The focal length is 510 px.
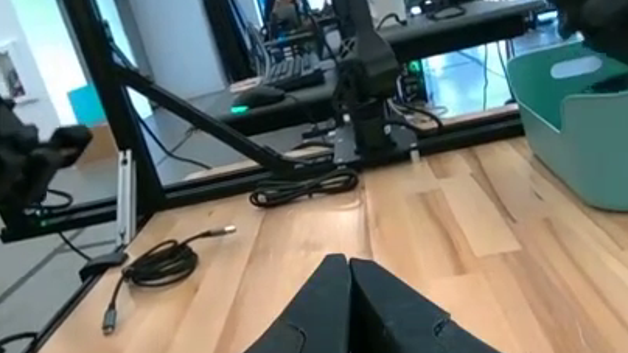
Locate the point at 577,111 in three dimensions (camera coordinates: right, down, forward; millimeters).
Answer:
(222, -55, 430)

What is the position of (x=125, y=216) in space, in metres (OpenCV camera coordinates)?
(-0.265, 0.057, 0.705)

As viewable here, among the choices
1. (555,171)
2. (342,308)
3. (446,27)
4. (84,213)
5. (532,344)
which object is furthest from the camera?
(446,27)

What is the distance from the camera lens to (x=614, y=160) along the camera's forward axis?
0.436 metres

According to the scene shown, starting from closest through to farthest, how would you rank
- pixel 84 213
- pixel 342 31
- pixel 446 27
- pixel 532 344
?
pixel 532 344 < pixel 342 31 < pixel 84 213 < pixel 446 27

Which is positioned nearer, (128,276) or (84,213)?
(128,276)

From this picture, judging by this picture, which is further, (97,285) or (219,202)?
(219,202)

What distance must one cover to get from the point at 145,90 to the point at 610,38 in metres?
0.569

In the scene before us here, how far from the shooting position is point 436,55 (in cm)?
103.4

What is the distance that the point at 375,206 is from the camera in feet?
1.986

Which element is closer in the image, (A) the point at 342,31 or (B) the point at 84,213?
(A) the point at 342,31

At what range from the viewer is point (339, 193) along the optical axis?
667 millimetres

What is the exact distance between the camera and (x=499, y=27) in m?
1.042

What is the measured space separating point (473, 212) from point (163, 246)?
0.370m

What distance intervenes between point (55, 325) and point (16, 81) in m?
4.775

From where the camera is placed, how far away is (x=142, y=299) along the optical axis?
524 millimetres

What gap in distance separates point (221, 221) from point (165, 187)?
167 mm

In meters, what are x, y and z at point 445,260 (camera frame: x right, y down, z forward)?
(0.119, 0.076, 0.460)

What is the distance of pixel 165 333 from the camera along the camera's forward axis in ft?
1.488

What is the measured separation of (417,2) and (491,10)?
9.60 inches

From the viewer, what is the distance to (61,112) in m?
4.706

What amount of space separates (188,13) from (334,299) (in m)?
5.325

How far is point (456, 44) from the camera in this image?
1.034 meters
